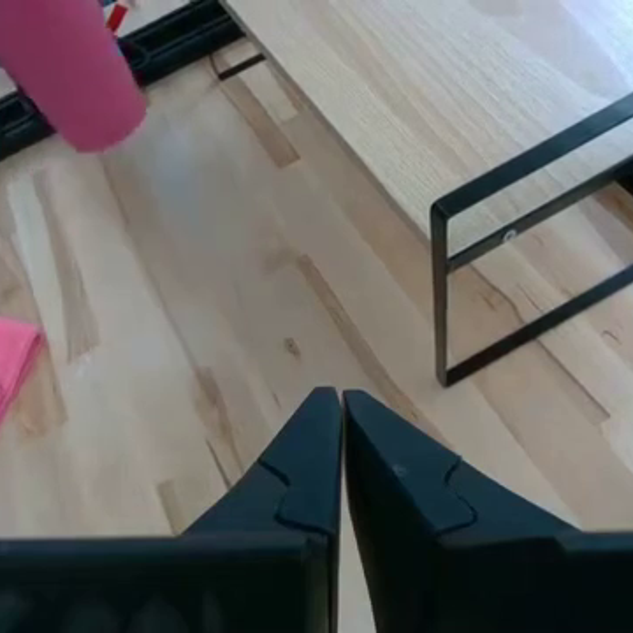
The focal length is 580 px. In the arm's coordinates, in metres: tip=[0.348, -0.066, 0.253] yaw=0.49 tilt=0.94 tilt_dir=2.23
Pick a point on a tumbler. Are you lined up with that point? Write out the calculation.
Tumbler: at (55, 71)
Spot straight below the gripper: (418, 586)
Offset right in the image ≈ -0.176 m
Offset up in the image ≈ 0.259 m
Image right, in the arm's axes = (cos(yaw), sin(yaw)) = (cos(0.49), sin(0.49)) = (0.882, 0.471)
Image up, in the arm's axes = (-sin(yaw), cos(yaw)) = (-0.471, 0.882)
Move = offset right · image right + offset up · image up = -0.176 · (0.882, 0.471) + 0.259 · (-0.471, 0.882) = (-0.277, 0.146) m
New position = tip + move = (0.348, -0.066) + (-0.277, 0.146) = (0.071, 0.080) m
Length of the move = √((-0.277)² + 0.146²) = 0.313 m
Lined up (within 0.02 m)? 0.313 ≥ 0.02, so no
